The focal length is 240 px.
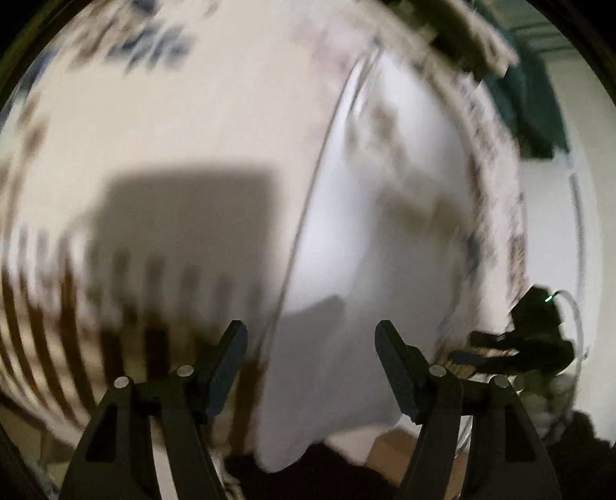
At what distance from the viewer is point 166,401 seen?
52mm

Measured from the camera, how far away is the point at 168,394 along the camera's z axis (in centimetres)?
5.5

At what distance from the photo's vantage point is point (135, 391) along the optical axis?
56mm

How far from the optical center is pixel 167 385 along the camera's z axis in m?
0.059

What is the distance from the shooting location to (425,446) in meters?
0.038

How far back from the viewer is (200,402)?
5.9cm

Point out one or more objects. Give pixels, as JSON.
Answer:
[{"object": "cream tablecloth", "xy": [173, 127]}, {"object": "white garment", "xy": [366, 250]}]
